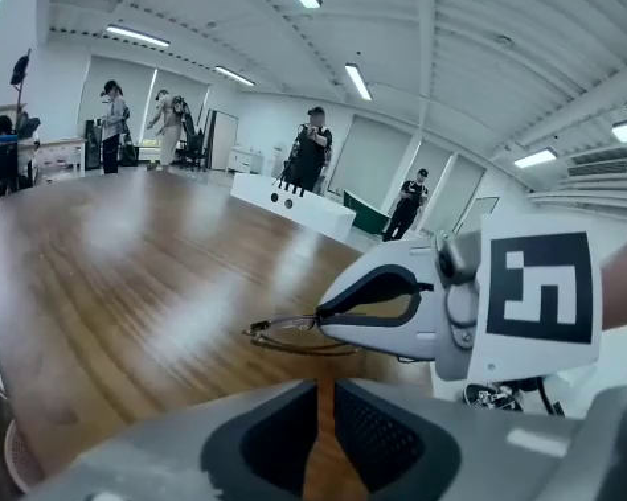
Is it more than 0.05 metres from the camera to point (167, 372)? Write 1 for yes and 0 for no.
1
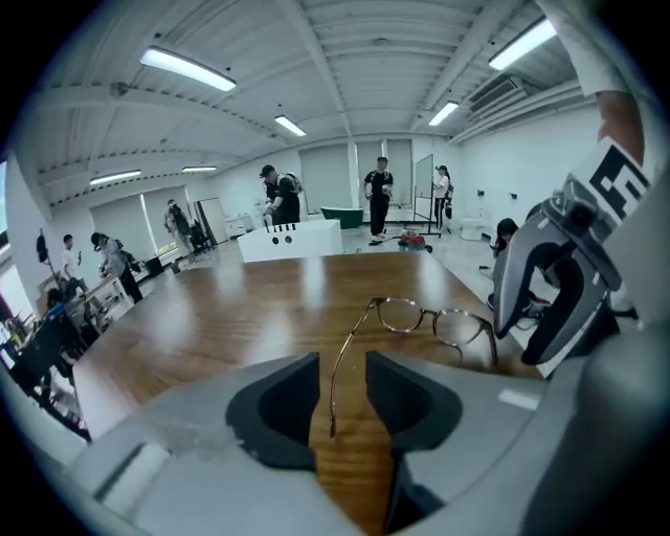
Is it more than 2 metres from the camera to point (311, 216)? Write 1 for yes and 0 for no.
1
